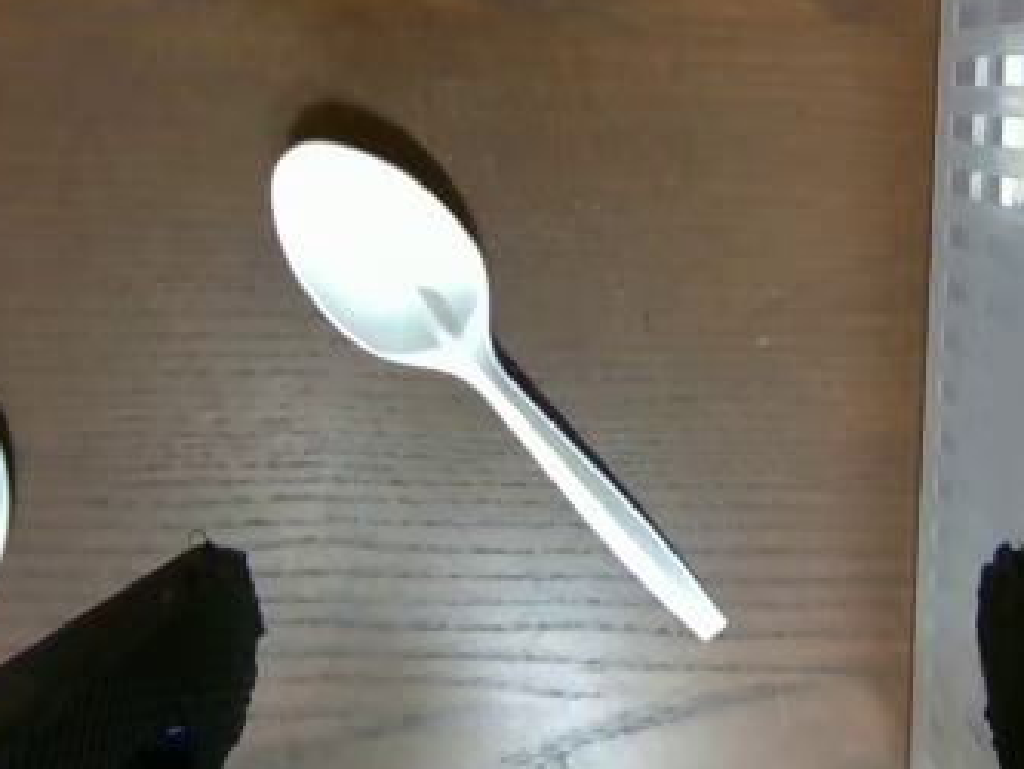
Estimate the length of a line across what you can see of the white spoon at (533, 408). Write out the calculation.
Real span ≈ 13.9 cm
Edges: (282, 157), (669, 544)
Span in the image = √((669 − 282)² + (544 − 157)²) = 547 px
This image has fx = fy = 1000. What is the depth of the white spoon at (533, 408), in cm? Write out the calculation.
Depth = focal length × real span ÷ span in the image = 1000 × 13.9 ÷ 547 = 25.4 cm
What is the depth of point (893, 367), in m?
0.27
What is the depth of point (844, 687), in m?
0.28
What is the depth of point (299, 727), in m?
0.26
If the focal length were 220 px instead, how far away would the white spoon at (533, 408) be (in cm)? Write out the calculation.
Depth = focal length × real span ÷ span in the image = 220 × 13.9 ÷ 547 = 5.6 cm
